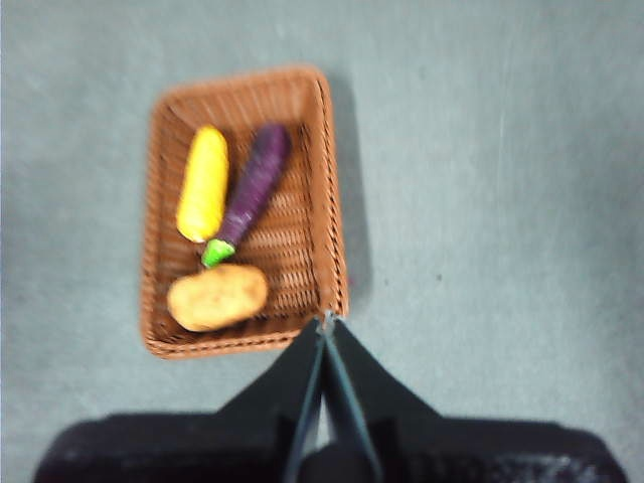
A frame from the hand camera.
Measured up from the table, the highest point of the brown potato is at 7.1 centimetres.
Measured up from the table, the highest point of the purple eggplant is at 5.3 centimetres.
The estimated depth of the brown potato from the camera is 42.1 centimetres.
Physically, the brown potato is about 9.3 centimetres in length.
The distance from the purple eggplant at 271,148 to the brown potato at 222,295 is 16.3 centimetres.
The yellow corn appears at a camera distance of 46.5 centimetres.
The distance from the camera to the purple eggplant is 47.9 centimetres.
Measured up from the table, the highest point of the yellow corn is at 5.9 centimetres.
